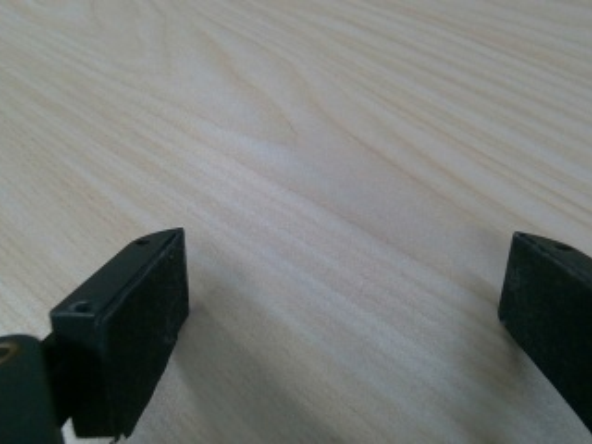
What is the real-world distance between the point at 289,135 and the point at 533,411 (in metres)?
0.101

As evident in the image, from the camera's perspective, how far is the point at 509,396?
0.094 m

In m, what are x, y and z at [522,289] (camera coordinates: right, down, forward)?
(0.047, 0.014, 0.082)

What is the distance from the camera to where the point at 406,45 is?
0.149 meters

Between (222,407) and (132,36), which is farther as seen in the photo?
(132,36)

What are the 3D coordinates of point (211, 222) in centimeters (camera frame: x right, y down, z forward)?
(-2.4, 0.0, 11.8)

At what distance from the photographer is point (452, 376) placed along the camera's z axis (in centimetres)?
9.6

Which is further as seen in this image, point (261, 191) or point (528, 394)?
point (261, 191)

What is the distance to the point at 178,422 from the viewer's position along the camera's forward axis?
0.094 meters

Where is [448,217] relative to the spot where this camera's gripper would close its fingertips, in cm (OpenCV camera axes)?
(3.3, -1.0, 0.4)

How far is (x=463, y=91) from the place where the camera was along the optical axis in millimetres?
138

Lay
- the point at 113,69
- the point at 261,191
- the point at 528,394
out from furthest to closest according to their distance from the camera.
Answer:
the point at 113,69 > the point at 261,191 > the point at 528,394

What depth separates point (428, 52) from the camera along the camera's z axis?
14.7 cm

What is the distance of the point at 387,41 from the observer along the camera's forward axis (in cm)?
15.1

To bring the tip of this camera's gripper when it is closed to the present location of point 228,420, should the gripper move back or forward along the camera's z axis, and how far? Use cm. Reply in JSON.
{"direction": "back", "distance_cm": 1.9}

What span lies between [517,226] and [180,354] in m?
0.099

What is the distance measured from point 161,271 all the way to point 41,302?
2.08 inches

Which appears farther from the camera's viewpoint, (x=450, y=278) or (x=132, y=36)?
(x=132, y=36)

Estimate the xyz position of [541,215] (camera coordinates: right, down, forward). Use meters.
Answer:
(0.072, -0.002, 0.116)

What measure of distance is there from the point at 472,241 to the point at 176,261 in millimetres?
80

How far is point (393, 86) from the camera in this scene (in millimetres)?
140

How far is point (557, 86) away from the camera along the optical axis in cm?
13.8

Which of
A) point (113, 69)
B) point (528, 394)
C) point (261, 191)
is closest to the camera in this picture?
point (528, 394)

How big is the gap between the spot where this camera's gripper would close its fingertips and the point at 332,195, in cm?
1.9

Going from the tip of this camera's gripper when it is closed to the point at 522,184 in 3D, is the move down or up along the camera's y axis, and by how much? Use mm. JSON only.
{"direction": "up", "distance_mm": 20}

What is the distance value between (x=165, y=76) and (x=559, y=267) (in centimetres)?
13.5
